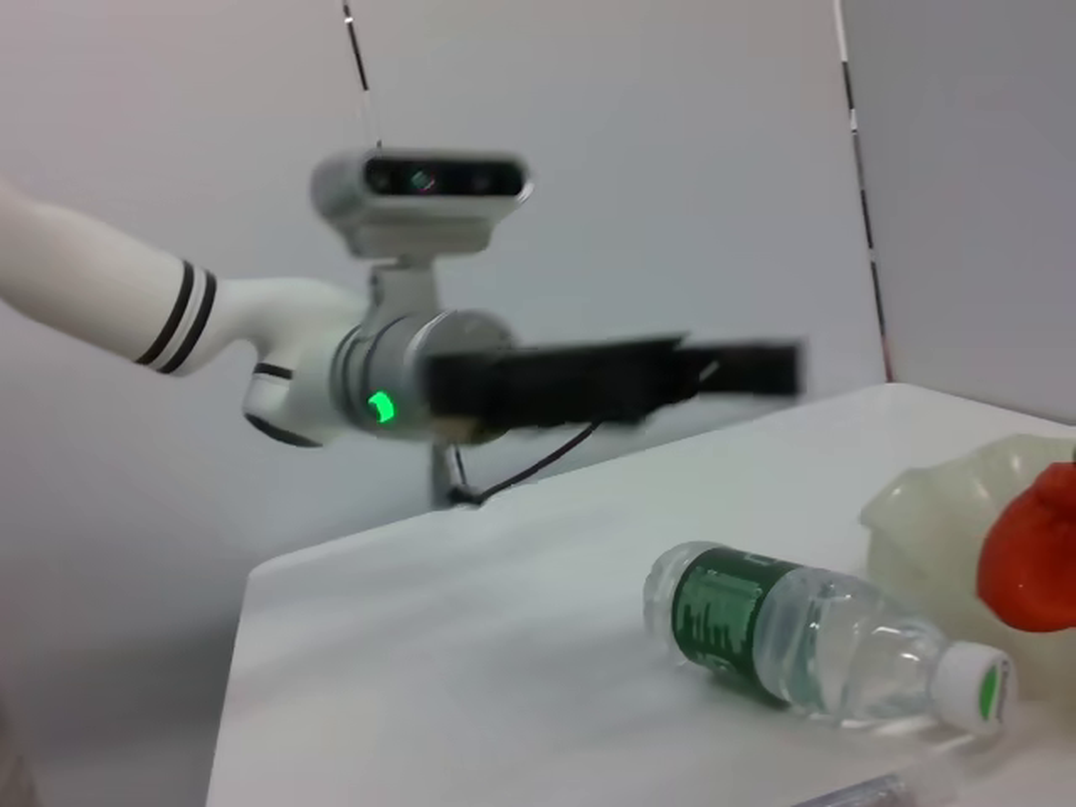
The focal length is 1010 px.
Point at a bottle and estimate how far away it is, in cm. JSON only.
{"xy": [807, 639], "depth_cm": 42.8}
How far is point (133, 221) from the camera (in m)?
0.81
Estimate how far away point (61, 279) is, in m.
0.50
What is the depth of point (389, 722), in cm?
53.2
